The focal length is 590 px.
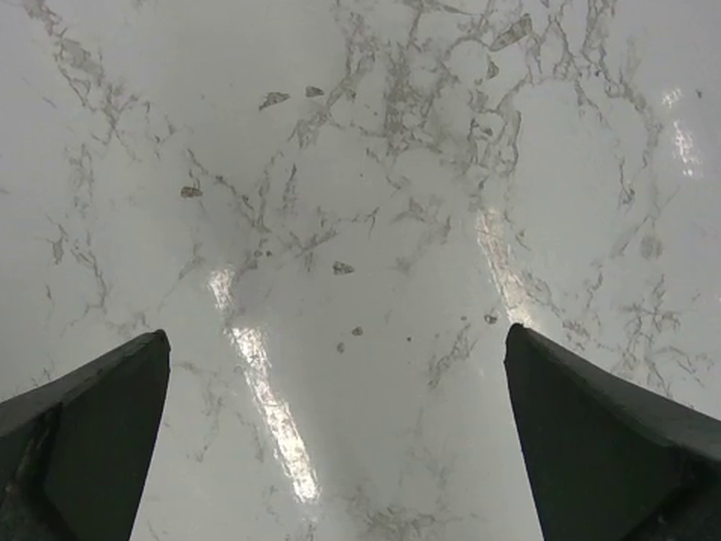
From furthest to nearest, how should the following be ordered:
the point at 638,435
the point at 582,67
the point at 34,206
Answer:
the point at 582,67 → the point at 34,206 → the point at 638,435

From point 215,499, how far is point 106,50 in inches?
9.25

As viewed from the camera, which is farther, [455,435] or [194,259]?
[455,435]

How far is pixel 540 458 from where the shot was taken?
0.126m

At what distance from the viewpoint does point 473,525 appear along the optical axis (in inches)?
12.74

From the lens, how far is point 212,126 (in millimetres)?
293

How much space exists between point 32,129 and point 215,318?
129mm

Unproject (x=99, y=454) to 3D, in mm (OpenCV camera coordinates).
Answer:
(-47, 33, 104)

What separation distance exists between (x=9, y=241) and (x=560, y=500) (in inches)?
11.06

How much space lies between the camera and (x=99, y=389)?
4.11 inches

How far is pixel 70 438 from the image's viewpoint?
0.094 meters

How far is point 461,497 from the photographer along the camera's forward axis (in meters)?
0.322

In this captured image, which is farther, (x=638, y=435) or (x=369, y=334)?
(x=369, y=334)

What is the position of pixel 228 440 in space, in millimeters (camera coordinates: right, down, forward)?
(-69, 89, 306)

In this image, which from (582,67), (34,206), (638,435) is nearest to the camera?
(638,435)

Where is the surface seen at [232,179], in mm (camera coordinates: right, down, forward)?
(-65, -46, 296)

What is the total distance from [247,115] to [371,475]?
19.8 centimetres

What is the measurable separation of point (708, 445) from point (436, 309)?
234mm

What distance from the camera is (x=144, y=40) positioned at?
287mm

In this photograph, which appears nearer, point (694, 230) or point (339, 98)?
point (339, 98)

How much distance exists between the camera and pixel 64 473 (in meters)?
0.091

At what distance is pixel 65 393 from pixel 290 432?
0.727ft

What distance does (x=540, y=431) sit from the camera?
12.5cm
